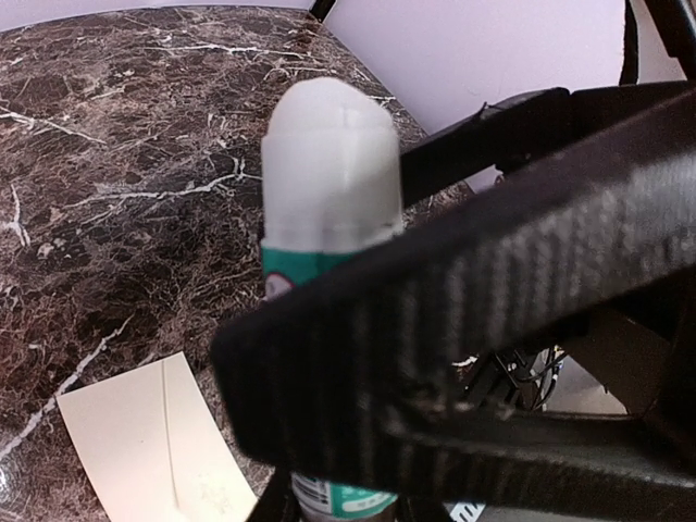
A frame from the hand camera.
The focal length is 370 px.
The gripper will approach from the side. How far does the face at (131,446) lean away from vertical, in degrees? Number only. 88
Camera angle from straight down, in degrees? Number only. 43
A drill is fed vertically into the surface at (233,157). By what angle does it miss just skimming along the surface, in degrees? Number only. 90
